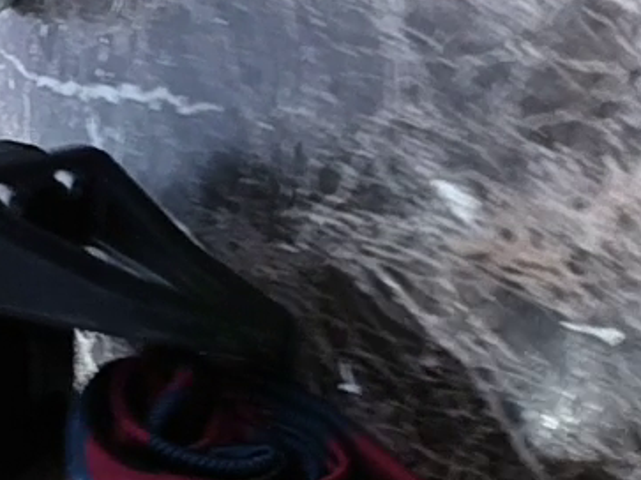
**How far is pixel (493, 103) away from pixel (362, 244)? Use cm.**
3.6 centimeters

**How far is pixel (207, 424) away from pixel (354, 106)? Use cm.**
6.8 centimeters

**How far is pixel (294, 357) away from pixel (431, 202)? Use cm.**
4.8 centimeters

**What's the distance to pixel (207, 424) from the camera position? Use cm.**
11.5 centimeters

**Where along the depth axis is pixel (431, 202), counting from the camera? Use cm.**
9.6 centimeters

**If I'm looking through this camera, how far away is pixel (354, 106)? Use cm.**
10.7 centimeters

